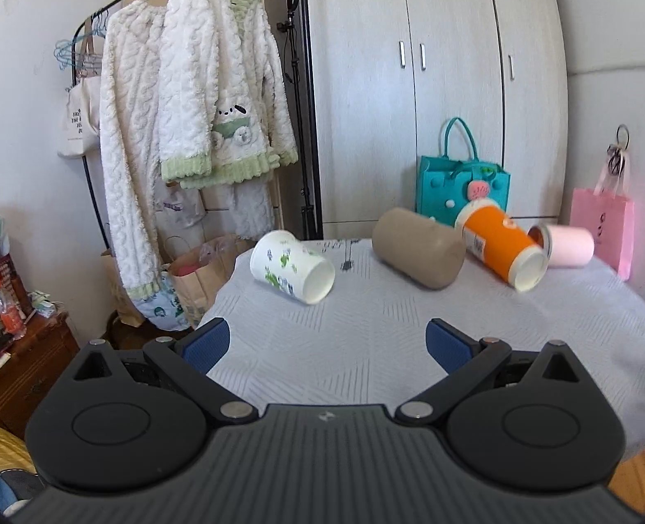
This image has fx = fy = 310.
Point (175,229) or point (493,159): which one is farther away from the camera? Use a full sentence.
Ranking point (175,229) and point (493,159) by depth, the farther comes out as point (175,229).
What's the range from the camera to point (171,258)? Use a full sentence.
From where the picture was taken, point (171,258) is about 139.0 centimeters away.
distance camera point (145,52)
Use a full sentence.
In camera coordinates, point (145,52) has a depth of 61.3 centimeters.
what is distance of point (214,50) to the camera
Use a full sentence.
As far as I can tell, point (214,50) is 54.4 centimeters from the camera.
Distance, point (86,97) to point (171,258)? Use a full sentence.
In the real scene, point (86,97) and point (171,258) are separated by 87.4 centimeters, point to point.
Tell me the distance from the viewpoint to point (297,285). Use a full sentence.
From the viewpoint of this photo, point (297,285) is 32.3 centimeters away.
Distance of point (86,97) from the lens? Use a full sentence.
Seen from the camera, point (86,97) lies at a depth of 73.3 centimeters.
